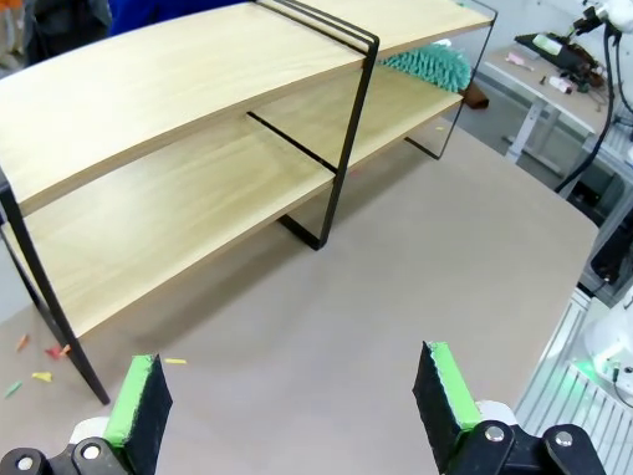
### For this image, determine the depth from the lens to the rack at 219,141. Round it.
Approx. 63 centimetres

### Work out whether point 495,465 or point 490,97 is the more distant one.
Point 490,97

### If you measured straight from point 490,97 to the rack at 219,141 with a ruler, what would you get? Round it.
Approx. 291 centimetres

